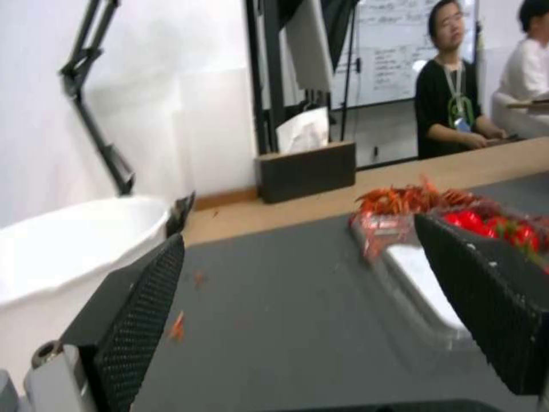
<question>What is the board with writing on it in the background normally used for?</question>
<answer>It is normally used for writing notes or ideas that can be wiped off later.</answer>
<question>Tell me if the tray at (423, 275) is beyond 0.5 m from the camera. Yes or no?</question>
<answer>No</answer>
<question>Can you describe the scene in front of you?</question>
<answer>I see a dark grey work surface between my two black gripper fingers, with a big white container on the left and clear plastic packaging holding reddish items on the right. Behind it are a tissue box, a black jointed arm stand and a whiteboard. Two people are sitting in the background on the right.</answer>
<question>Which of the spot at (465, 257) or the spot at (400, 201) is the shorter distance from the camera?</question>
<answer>The spot at (465, 257)</answer>
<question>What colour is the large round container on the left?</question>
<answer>The large round container on the left is white.</answer>
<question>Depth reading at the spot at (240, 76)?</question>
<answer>Approx. 0.624 m</answer>
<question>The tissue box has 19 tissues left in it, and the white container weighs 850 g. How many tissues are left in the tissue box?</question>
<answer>19 tissues</answer>
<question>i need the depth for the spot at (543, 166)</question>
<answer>Approx. 0.586 m</answer>
